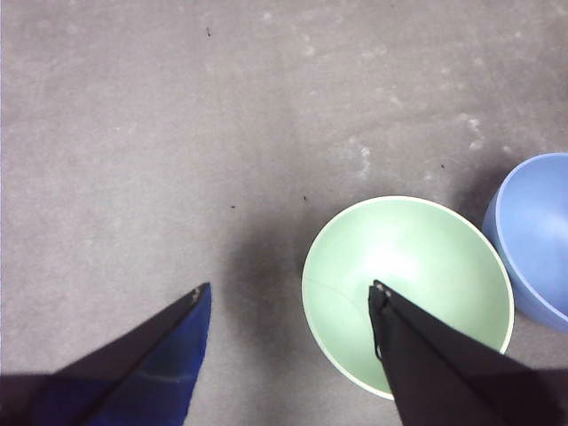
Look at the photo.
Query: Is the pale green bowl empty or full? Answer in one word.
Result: Empty
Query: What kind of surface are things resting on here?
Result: They are resting on a worn, brownish-grey flat surface.
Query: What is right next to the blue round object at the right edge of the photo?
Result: A pale green bowl
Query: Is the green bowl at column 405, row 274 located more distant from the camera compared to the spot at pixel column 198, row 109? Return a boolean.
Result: False
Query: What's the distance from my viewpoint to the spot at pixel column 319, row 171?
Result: 42.6 cm
